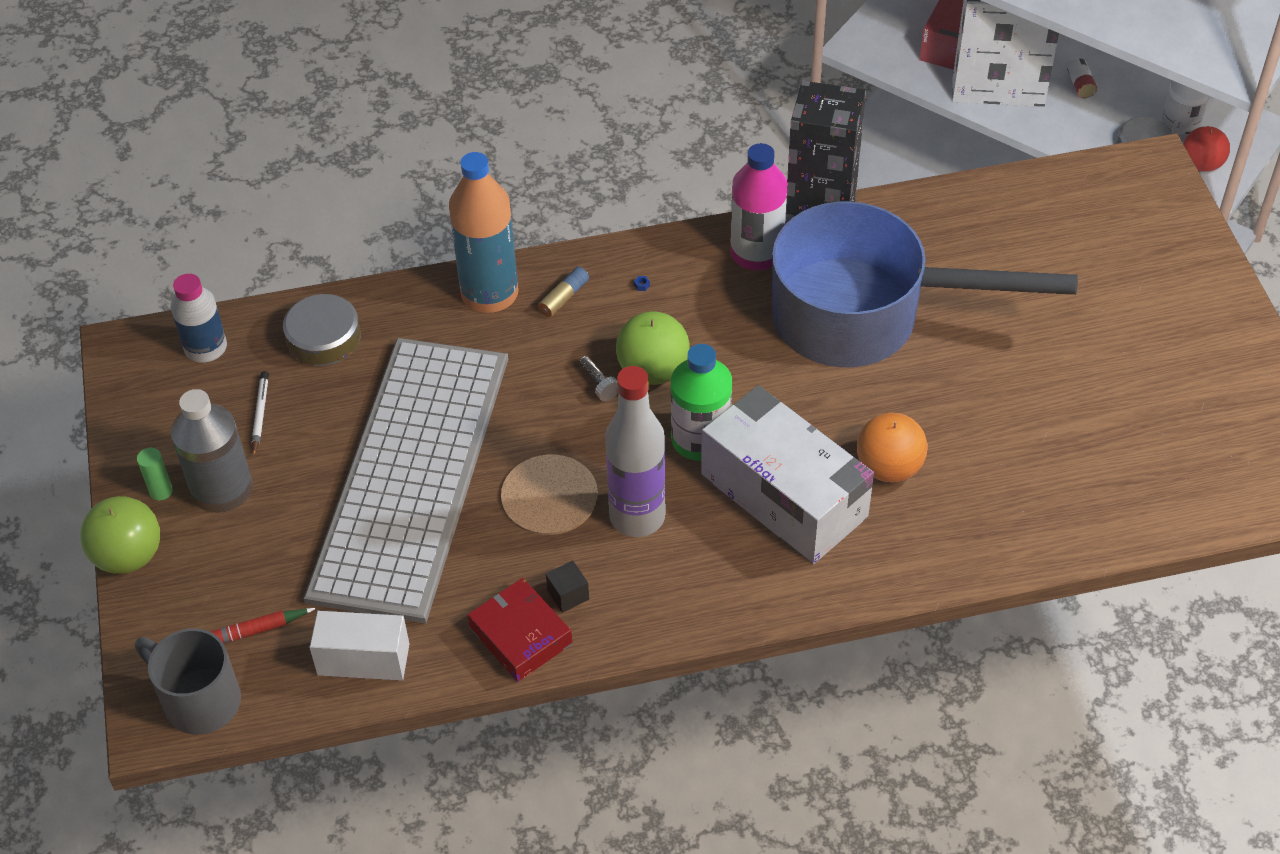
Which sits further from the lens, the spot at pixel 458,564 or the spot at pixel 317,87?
the spot at pixel 317,87
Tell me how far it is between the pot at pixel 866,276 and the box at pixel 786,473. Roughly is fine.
0.4 meters
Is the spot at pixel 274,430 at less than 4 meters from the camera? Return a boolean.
true
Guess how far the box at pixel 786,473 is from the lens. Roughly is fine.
2.0 meters
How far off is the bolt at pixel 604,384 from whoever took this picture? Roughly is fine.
2.2 meters
